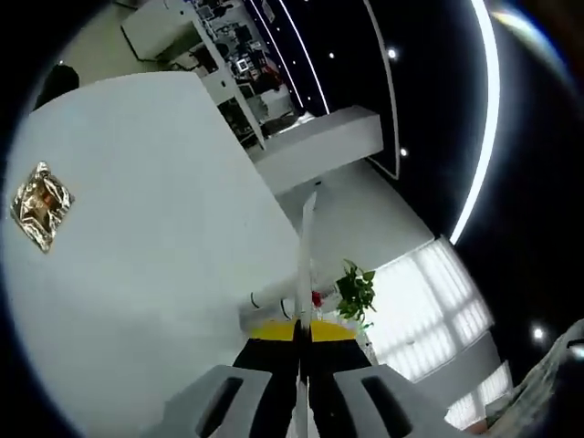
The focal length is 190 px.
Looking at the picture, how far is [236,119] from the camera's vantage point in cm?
250.1

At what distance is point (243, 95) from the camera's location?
2421 millimetres

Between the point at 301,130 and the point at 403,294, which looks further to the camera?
the point at 301,130

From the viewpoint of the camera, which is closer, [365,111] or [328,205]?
[365,111]

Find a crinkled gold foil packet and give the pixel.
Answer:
[40, 206]

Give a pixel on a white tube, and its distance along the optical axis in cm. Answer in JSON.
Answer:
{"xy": [270, 301], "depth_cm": 27.4}

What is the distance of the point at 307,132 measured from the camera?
256.6 centimetres

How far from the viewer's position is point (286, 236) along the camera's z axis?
1.03 m

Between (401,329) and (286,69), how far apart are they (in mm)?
7264

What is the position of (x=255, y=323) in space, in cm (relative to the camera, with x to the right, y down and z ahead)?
(-7.0, 14.1, 26.6)

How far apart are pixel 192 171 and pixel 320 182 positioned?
3565 mm

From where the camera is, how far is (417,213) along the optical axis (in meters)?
2.79

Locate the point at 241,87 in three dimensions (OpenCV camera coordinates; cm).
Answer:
(-93.5, -227.4, 231.2)

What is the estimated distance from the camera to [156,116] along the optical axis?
0.786ft

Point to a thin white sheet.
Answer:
(307,246)

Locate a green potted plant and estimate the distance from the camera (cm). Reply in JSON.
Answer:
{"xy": [355, 294], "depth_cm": 103.5}

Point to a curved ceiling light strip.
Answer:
(492, 109)

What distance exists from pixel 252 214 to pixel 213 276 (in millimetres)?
351

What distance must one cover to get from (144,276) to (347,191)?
11.606ft

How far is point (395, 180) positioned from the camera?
3.30m

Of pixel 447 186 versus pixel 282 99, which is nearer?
pixel 447 186

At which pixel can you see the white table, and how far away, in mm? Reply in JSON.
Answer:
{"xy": [154, 228], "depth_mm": 189}

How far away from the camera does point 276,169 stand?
2670mm
